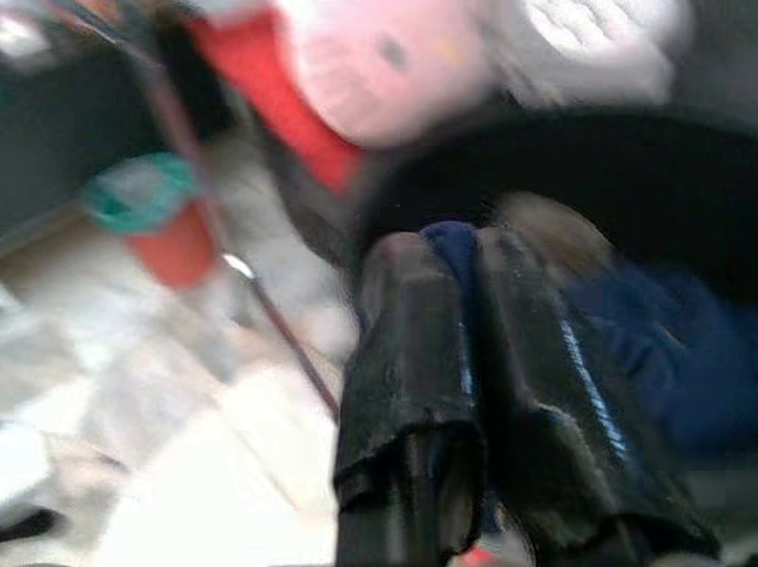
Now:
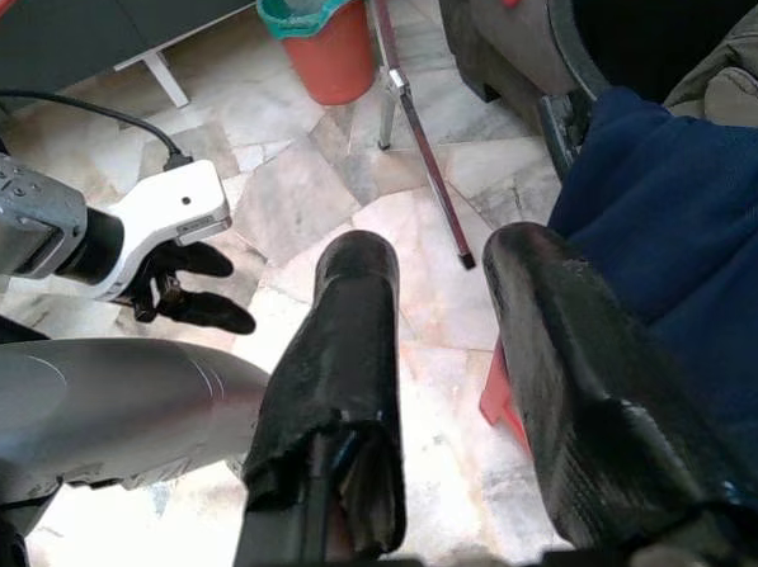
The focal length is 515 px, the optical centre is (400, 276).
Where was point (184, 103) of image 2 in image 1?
[16, 307]
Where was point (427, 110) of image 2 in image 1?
[278, 281]
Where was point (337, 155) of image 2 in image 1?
[192, 337]
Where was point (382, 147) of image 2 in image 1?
[239, 323]
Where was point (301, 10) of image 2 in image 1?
[139, 206]
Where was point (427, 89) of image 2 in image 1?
[275, 260]
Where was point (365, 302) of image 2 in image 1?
on the gripper
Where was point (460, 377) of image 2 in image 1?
hidden
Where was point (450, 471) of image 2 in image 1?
out of view
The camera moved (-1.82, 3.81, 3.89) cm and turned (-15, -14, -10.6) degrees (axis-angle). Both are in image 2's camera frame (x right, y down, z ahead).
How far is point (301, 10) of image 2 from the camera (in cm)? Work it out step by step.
Same point in image 1: (139, 206)
Lens distortion: small
With the camera's turn undone = (139, 206) rotated by (15, 14, 10.6) degrees = (297, 36)
Disparity in y = 36 − 10 = 26 px
Pixels from centre = 36 − 276 = -240 px
Depth = (focal length × move down − pixels from centre × move ahead) / disparity = (515 × 3.81 − (-240) × 3.89) / 26 = (1962.15 − (-933.6)) / 26 = 2895.75 / 26 = 111.4 cm
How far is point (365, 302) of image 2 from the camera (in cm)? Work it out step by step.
Same point in image 1: it moves with the camera, so can't triangulate
Depth by eye ≈ 7.1 cm
